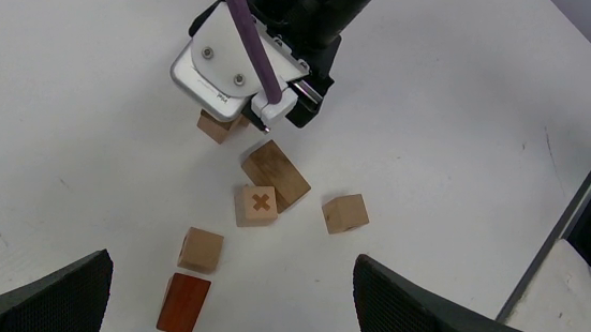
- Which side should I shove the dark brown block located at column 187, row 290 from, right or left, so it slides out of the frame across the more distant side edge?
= left
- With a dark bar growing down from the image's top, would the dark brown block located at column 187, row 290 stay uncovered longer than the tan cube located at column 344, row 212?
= yes
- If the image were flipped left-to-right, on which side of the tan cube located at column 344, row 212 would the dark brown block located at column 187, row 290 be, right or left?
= right
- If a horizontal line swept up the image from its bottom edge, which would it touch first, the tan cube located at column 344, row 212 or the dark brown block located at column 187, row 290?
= the dark brown block
